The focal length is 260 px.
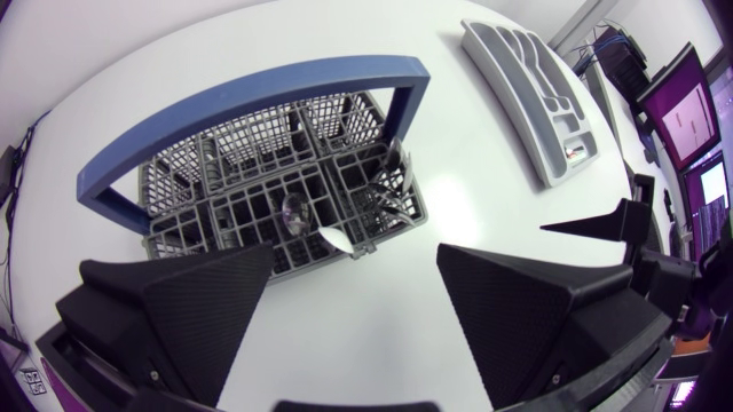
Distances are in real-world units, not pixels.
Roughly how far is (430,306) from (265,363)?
0.692 ft

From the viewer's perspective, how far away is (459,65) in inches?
16.90

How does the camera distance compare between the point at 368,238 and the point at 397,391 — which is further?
the point at 397,391

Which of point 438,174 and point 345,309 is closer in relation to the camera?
point 345,309

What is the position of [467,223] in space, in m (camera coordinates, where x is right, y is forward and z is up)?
(0.153, 0.328, -0.051)

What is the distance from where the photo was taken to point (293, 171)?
18.7cm

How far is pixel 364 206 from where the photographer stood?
0.19 meters

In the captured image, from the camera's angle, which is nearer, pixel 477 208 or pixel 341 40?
pixel 477 208

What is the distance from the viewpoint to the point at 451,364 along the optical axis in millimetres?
264

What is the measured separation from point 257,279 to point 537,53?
0.74 m

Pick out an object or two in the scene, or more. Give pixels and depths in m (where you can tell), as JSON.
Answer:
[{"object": "organizer", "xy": [527, 69]}, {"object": "blue handle", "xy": [253, 97], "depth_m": 0.095}]

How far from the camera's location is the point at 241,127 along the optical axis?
0.628 feet

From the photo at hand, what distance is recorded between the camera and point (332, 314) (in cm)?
26.9

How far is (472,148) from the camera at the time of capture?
0.37 meters

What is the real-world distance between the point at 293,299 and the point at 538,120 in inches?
20.06

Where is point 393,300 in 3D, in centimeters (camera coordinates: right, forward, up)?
(4.4, 28.3, -13.5)

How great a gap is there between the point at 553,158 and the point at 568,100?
0.573 ft

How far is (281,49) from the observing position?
374mm
